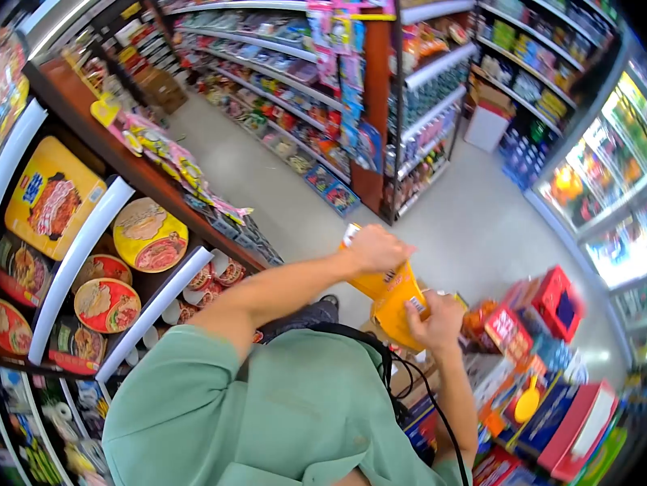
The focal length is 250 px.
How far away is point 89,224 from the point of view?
0.937 feet

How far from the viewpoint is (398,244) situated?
447 mm

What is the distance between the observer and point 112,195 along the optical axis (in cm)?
29.9

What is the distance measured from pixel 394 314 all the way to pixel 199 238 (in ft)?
1.45

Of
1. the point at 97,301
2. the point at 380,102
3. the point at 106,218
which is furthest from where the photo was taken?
the point at 380,102

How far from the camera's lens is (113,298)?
40.4cm

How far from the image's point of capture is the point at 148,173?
0.35 m

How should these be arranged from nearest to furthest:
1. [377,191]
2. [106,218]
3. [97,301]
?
1. [106,218]
2. [97,301]
3. [377,191]

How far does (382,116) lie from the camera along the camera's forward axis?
81.8 cm

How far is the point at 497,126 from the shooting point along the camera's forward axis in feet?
4.42

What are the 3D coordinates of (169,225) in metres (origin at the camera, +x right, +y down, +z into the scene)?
(-0.334, -0.037, 0.472)

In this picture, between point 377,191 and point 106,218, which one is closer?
point 106,218

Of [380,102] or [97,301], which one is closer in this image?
[97,301]

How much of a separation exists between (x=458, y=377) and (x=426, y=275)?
122.0cm

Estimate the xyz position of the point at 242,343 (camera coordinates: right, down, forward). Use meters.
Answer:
(-0.099, 0.125, 0.281)

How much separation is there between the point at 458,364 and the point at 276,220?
54.64 inches

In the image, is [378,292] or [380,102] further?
[380,102]

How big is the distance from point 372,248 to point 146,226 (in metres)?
0.47

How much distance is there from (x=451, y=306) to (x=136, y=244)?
64.3 centimetres

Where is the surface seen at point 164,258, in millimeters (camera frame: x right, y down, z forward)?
(-363, 36, 489)

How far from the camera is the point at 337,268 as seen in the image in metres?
0.43

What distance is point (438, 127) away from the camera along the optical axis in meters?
1.13

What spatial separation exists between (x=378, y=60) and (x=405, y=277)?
627 mm
